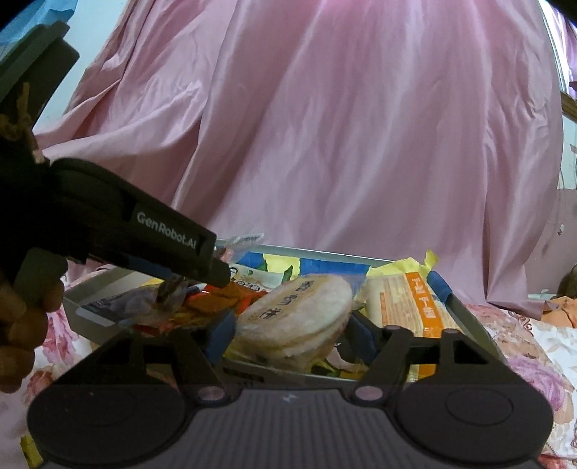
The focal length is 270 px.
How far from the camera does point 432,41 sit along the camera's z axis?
0.321 meters

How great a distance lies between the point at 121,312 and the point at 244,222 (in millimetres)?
311

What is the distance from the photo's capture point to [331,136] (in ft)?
1.380

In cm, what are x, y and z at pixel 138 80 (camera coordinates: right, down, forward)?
(-28.6, -30.0, 39.4)

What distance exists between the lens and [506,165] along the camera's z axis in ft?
1.287

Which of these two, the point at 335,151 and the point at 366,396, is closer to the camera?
the point at 366,396

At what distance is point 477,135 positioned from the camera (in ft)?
1.384

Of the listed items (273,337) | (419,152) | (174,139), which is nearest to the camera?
(273,337)

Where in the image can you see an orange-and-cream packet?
(408, 307)

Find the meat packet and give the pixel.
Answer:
[172,292]

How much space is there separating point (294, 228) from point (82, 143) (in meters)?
0.353

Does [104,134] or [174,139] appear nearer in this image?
[104,134]

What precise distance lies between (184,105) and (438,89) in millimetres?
417

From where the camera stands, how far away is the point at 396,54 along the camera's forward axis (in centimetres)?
34.4

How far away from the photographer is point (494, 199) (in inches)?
16.79

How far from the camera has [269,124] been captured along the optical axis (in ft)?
1.523

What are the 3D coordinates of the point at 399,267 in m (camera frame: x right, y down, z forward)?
(0.149, 0.043, 0.336)

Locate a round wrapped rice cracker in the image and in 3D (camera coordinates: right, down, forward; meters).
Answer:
(297, 314), at (0.004, 0.037, 0.120)

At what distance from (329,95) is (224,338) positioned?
0.443 m

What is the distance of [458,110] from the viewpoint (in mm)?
377
